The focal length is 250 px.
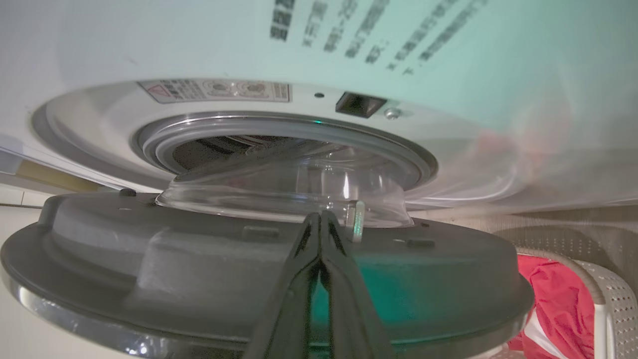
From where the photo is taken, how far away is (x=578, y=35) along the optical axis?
0.203 ft

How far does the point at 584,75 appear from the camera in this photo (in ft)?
0.248

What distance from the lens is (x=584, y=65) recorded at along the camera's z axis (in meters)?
0.073
